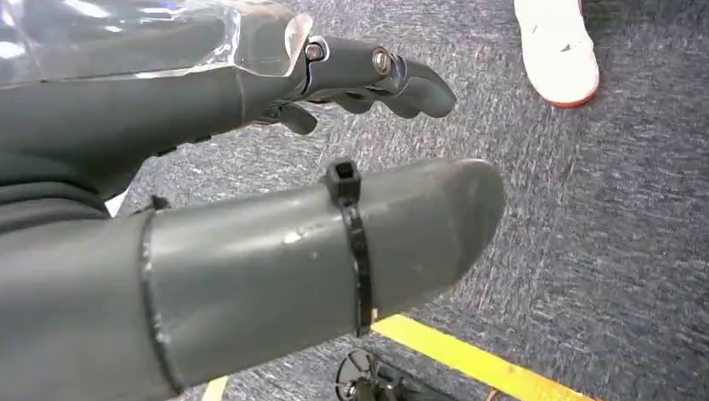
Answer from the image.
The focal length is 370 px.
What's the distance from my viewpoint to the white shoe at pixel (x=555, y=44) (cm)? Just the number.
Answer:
57.4
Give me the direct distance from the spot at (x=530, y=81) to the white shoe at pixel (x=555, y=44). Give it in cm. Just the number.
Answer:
6.9
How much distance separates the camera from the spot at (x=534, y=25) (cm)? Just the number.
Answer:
59.4
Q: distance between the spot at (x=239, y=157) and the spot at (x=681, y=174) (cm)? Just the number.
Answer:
83.2
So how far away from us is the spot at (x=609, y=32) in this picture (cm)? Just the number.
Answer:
59.6
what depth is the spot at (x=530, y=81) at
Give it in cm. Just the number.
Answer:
62.5
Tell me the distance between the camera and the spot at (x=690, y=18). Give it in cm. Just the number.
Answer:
54.9
